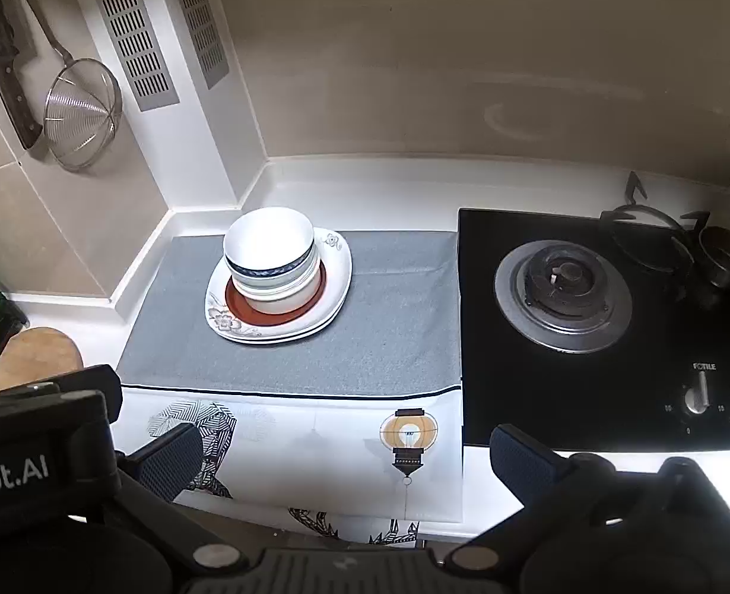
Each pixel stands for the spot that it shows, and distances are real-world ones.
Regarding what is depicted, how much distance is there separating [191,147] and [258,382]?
0.39m

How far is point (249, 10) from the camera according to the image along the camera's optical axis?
1.933ft

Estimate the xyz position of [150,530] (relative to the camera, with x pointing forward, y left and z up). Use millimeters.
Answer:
(58, 35, -37)

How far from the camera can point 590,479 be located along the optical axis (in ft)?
0.25

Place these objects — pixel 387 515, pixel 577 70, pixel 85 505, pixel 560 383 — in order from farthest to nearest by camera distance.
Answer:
1. pixel 577 70
2. pixel 560 383
3. pixel 387 515
4. pixel 85 505

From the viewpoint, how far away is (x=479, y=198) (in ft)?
2.37

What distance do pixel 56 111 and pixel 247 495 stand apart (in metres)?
0.53

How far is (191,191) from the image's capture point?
2.335ft

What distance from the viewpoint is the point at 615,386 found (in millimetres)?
470

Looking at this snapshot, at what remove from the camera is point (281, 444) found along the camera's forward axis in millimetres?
479

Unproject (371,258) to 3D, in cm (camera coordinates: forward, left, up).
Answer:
(65.6, -1.0, 5.7)

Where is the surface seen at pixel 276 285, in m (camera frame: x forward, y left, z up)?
(0.550, 0.110, 0.015)

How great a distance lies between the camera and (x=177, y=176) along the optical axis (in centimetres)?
69.0

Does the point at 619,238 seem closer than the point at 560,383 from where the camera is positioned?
No

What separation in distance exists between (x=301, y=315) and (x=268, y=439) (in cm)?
16.9

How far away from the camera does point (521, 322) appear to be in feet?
1.79

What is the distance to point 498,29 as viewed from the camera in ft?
1.83

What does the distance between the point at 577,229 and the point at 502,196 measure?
0.461 ft

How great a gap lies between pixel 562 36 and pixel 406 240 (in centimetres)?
41.2

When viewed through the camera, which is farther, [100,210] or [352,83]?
[352,83]

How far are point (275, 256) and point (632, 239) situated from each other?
542mm

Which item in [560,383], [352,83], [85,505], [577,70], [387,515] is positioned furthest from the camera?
[352,83]

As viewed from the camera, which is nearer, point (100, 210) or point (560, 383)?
point (560, 383)
